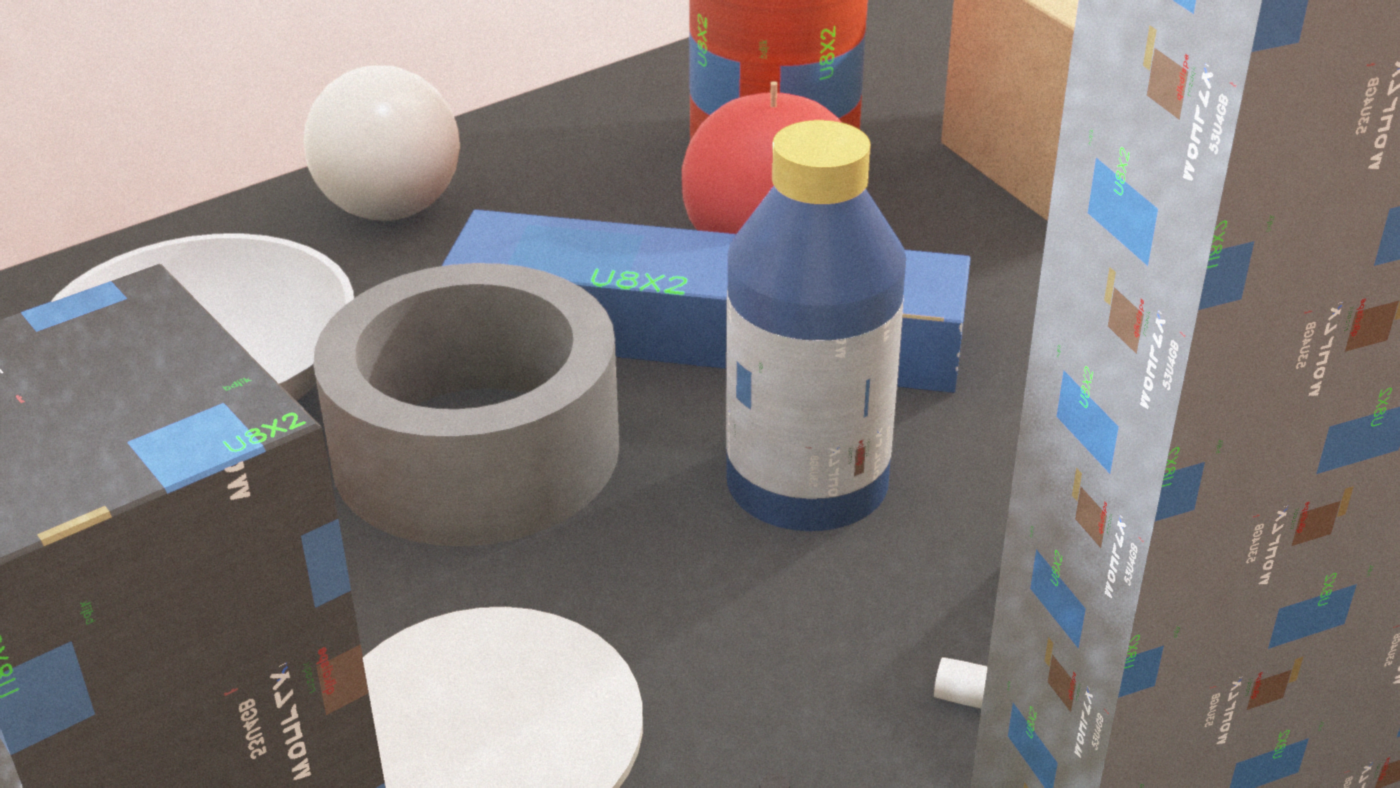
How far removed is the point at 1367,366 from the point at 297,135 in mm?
831

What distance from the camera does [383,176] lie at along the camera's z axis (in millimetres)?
711

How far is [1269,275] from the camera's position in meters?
0.324

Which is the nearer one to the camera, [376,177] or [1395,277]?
[1395,277]

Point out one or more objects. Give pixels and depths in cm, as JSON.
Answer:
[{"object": "bottle", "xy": [813, 337], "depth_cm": 53.5}]

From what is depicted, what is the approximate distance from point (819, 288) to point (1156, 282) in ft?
0.661

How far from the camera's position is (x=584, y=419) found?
57.5 cm

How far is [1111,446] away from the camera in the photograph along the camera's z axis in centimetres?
36.3

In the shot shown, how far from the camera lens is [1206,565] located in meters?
0.370

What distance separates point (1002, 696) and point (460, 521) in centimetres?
20.8

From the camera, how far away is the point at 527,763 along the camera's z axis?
49.7 cm

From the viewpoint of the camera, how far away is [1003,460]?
614 millimetres

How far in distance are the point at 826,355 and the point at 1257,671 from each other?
18.3cm

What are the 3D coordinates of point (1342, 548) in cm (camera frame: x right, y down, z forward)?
(14.7, 3.5, 38.6)

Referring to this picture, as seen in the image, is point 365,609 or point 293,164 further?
point 293,164

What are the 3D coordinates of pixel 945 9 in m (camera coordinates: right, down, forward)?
(0.135, -0.211, 0.927)

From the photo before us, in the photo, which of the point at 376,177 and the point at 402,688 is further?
the point at 376,177

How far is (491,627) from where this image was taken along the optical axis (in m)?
0.542
